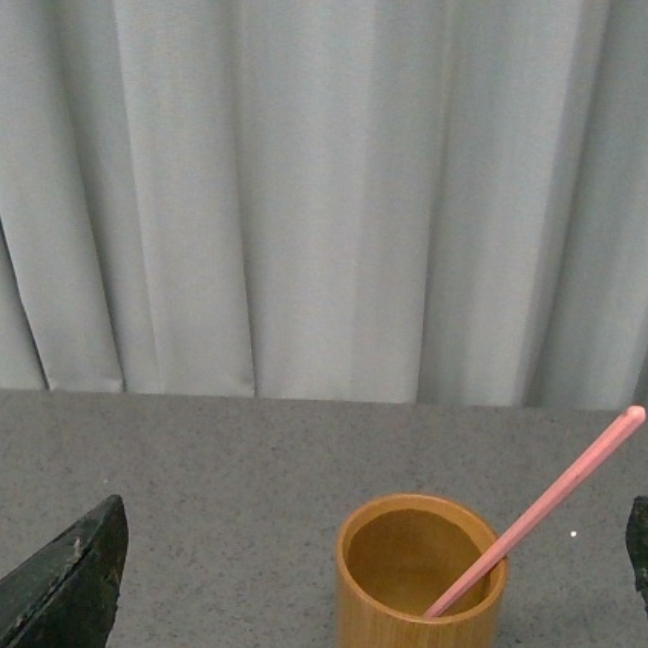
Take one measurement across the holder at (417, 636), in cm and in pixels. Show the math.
Physical size ≈ 7.5 cm
Edges: (337, 614), (498, 614)
Size in the image = 498 − 337 = 161 px
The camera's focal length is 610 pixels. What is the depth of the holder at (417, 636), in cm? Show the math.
Distance = focal length × physical size / size in the image = 610 × 7.5 / 161 = 28.4 cm
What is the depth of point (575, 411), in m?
0.620
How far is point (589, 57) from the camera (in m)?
0.481
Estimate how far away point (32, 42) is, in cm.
47.4
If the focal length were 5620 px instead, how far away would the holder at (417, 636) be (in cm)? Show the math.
Distance = focal length × physical size / size in the image = 5620 × 7.5 / 161 = 261.8 cm
